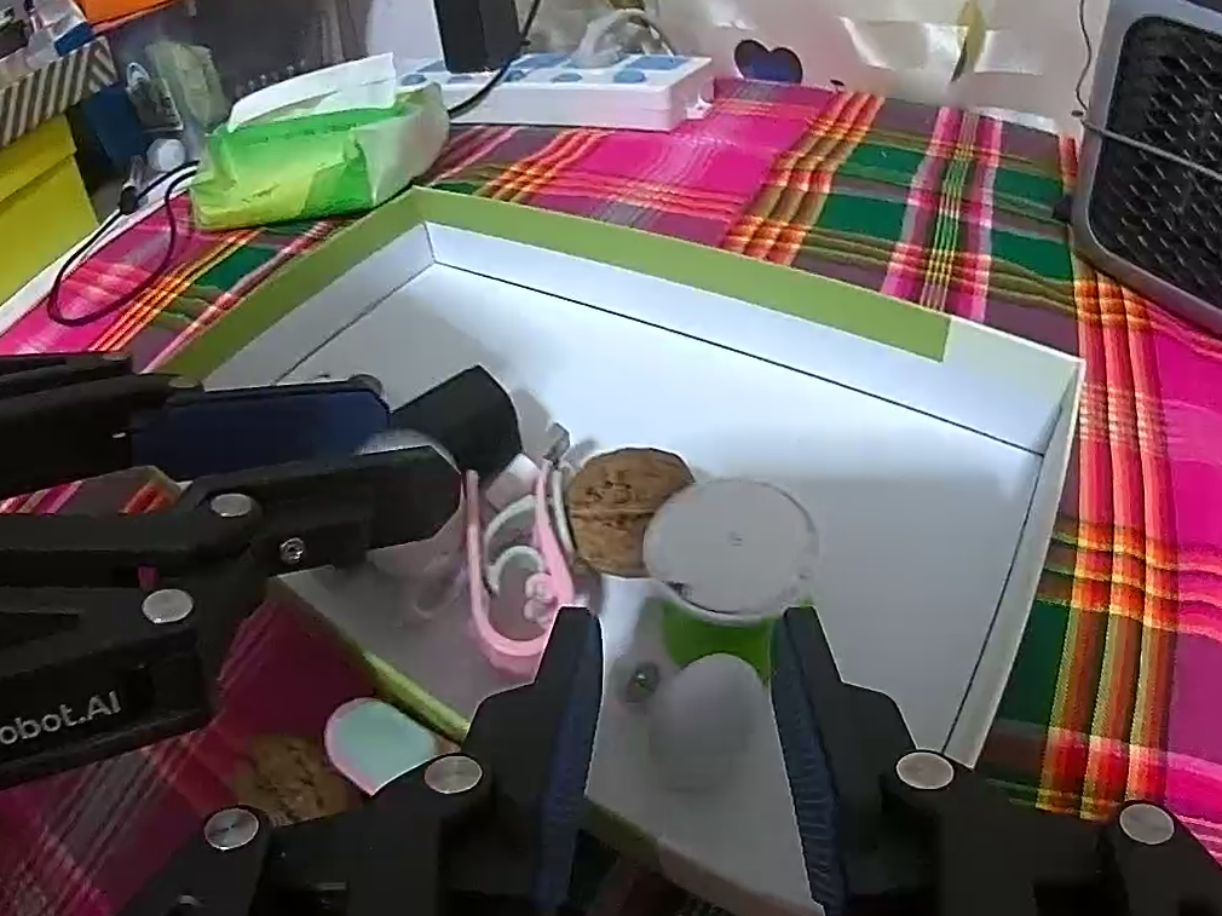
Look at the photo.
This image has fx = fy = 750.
To grasp the white lid near (x=727, y=547), the gripper must open about 32 millimetres.
Seen from the camera, the white lid near (x=727, y=547) lies at a depth of 135 millimetres.
